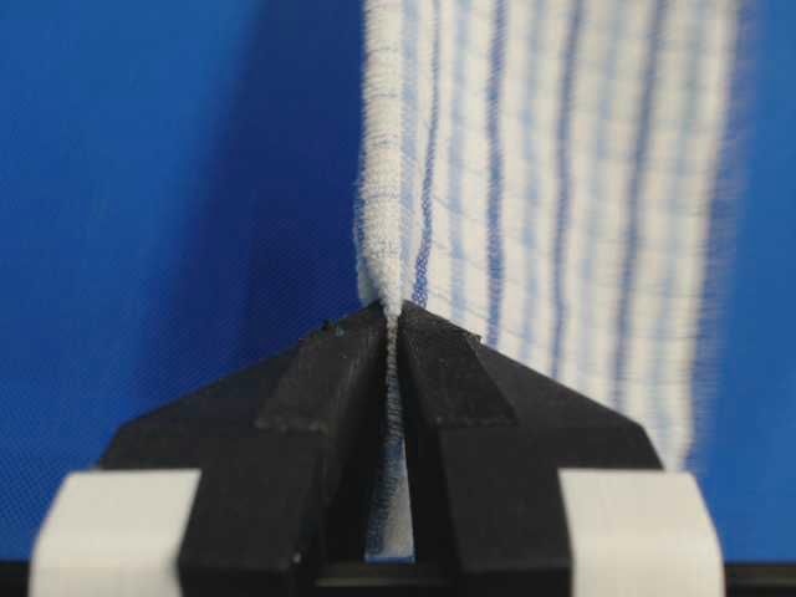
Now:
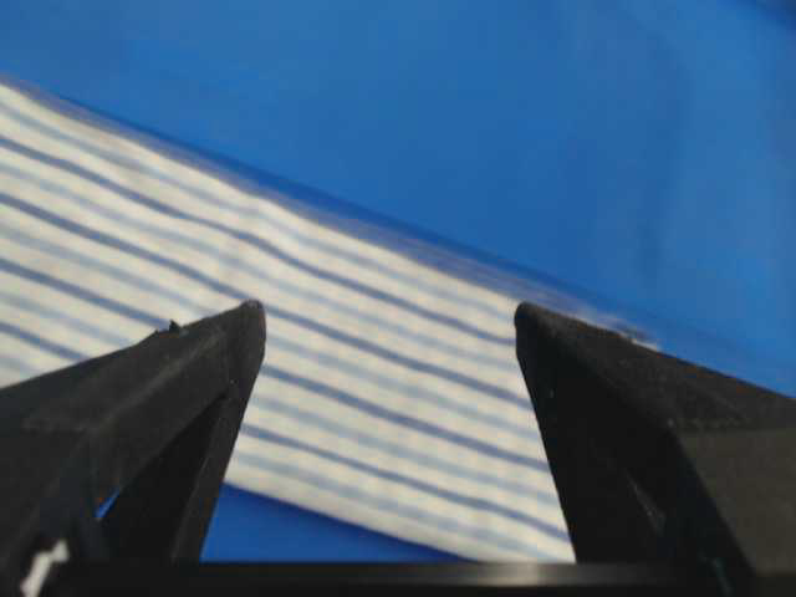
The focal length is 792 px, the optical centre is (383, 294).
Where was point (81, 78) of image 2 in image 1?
out of view
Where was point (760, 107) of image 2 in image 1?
out of view
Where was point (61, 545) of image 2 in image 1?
on the gripper
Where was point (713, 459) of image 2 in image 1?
on the gripper
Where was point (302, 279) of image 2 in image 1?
out of view
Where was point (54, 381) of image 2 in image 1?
on the gripper
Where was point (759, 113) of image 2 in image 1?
out of view
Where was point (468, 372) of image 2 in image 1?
out of view
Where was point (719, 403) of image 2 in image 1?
on the gripper
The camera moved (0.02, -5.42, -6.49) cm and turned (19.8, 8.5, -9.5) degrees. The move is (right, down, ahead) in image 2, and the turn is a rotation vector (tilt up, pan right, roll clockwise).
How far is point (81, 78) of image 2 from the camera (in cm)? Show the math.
In image 1: out of view, so can't triangulate
Depth ≈ 36.8 cm
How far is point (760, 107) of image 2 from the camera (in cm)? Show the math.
In image 1: out of view, so can't triangulate
Depth ≈ 51.0 cm
